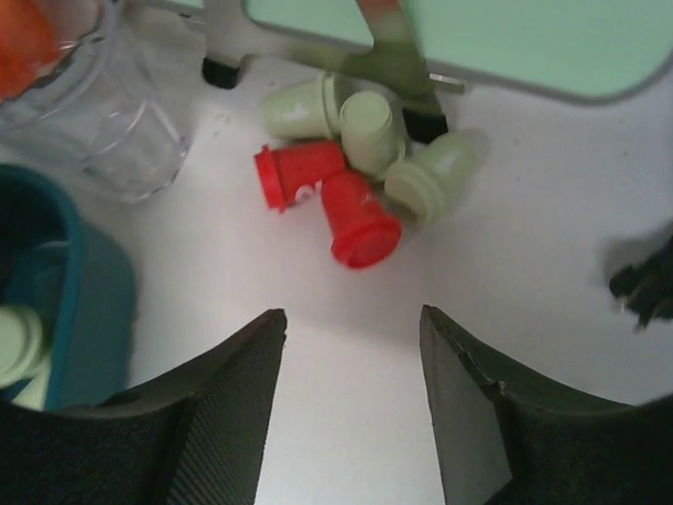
**Question:** Euclidean distance, fingertips → the green cutting board located at (x=590, y=49) in cm?
**Answer:** 15.3

